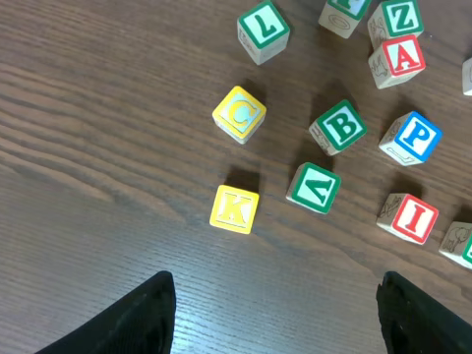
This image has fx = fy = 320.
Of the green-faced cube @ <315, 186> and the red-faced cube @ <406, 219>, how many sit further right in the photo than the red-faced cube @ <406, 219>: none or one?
none
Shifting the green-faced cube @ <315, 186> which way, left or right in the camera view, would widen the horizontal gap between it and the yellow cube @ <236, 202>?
right
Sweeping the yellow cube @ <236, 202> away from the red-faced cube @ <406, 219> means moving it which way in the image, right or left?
left
